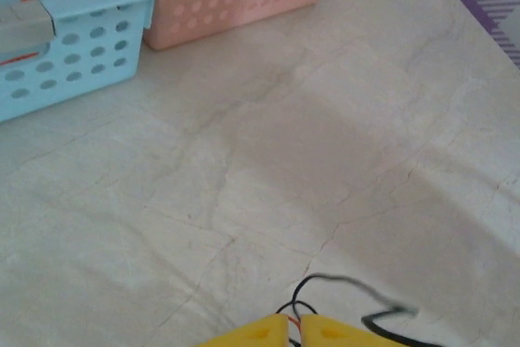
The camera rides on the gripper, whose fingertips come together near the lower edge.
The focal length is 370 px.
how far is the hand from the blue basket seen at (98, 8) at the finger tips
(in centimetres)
17.2
